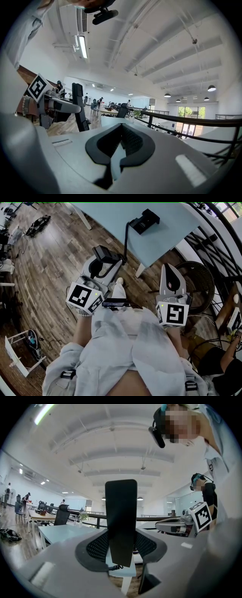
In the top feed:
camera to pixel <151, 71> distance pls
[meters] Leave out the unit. 3.785
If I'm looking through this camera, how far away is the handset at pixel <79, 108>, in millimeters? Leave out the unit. 157
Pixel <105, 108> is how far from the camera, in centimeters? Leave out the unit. 257.5
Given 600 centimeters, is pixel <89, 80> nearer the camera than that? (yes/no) Yes
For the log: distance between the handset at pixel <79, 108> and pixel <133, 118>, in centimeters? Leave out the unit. 115.4
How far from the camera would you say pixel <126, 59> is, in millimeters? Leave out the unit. 3180
